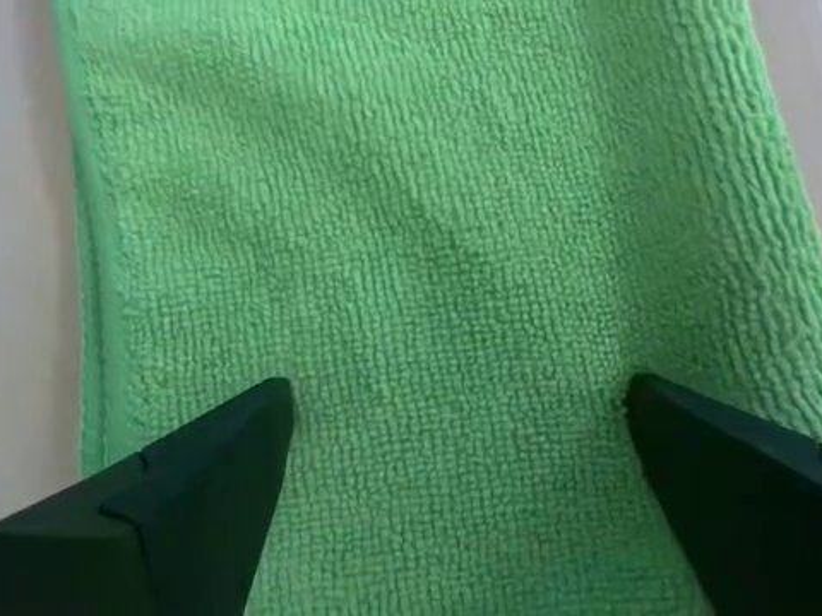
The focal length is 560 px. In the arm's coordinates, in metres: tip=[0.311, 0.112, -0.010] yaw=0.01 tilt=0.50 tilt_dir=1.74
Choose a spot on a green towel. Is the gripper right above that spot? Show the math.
Green towel: pixel (447, 211)
Where the gripper would land: (476, 403)
Error right in the image ≈ -0.006 m
Error up in the image ≈ 0.038 m
Image right, in the arm's axes = (cos(yaw), sin(yaw)) = (cos(0.01), sin(0.01)) = (1.000, 0.010)
Image up, in the arm's axes = (-sin(yaw), cos(yaw)) = (-0.010, 1.000)
Move = error right × image right + error up × image up = -0.006 × (1.000, 0.010) + 0.038 × (-0.010, 1.000) = (-0.006, 0.038) m
Target = tip + move = (0.311, 0.112) + (-0.006, 0.038) = (0.305, 0.150) m
Length of the move = √((-0.006)² + 0.038²) = 0.038 m
Lined up (within 0.02 m)? 0.038 ≥ 0.02, so no
